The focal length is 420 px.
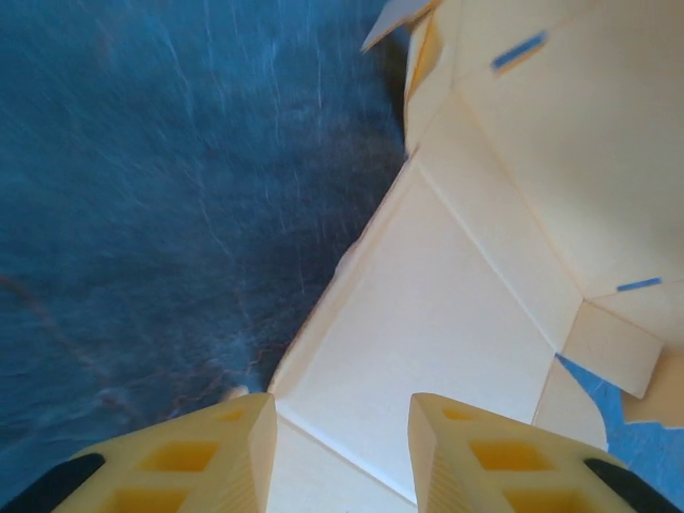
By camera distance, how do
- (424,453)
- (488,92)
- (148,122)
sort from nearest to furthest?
(424,453), (148,122), (488,92)

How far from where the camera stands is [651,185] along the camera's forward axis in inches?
6.44

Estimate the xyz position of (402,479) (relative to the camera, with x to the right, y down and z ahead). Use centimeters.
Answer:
(2.5, 8.5, 16.0)

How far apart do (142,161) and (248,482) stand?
7.5 centimetres

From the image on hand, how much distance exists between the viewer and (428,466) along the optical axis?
78 millimetres

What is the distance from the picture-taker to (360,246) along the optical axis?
14.6 centimetres

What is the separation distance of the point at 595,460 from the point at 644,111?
5.26 inches

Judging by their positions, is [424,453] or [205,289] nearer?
[424,453]

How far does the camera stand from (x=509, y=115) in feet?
0.568

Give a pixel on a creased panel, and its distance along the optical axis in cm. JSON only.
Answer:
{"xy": [449, 310], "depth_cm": 17.8}

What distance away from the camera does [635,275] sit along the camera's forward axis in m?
0.207

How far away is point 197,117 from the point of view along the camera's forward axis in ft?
0.357

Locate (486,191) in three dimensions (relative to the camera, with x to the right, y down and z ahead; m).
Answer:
(0.068, -0.030, 0.189)

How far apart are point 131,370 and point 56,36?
2.98 inches

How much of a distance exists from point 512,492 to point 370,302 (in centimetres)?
9.3

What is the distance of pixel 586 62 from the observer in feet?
0.468

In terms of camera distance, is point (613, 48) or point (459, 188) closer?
point (613, 48)

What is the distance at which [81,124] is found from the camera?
0.303 feet
